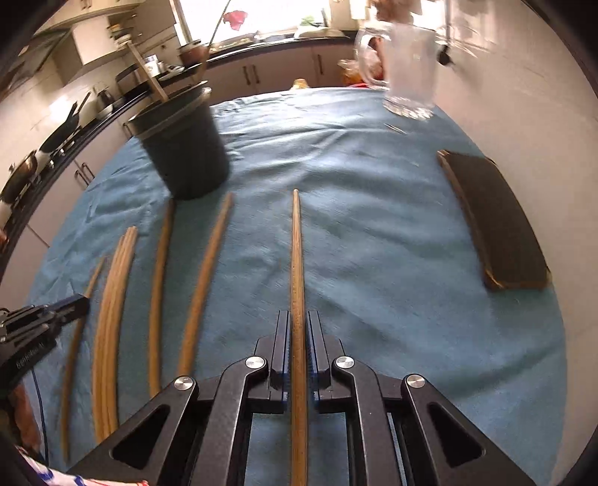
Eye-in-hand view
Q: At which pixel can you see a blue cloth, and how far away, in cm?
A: (355, 224), 16 cm
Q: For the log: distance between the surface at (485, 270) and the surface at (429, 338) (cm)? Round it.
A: 7 cm
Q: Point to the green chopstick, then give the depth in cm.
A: not in the image
